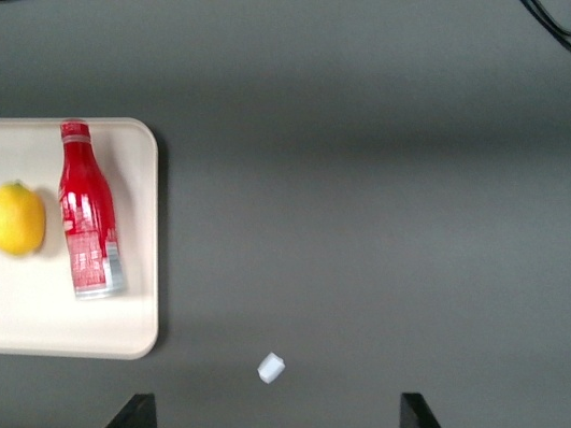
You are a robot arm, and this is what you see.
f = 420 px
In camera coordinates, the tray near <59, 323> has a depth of 48.4 centimeters.
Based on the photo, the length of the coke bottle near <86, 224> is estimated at 18.8 centimeters.
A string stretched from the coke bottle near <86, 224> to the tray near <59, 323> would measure 13.4 centimeters.
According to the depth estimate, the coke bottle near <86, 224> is 43.7 centimeters from the camera.
